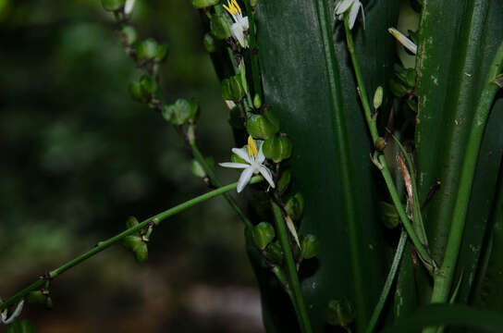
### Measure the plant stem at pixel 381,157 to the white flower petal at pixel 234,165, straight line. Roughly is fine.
2 inches

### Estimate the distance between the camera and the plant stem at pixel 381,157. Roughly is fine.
9 inches

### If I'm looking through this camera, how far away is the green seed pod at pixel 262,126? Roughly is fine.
8 inches

